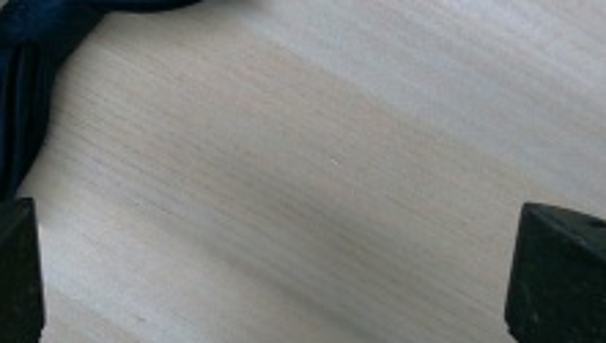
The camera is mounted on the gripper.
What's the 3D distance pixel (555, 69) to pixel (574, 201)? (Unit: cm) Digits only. 3.2
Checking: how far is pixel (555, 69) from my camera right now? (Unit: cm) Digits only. 15.3
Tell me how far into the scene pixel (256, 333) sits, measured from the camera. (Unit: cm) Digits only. 15.1
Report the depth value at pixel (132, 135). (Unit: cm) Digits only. 15.1
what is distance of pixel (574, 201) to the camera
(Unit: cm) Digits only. 15.3
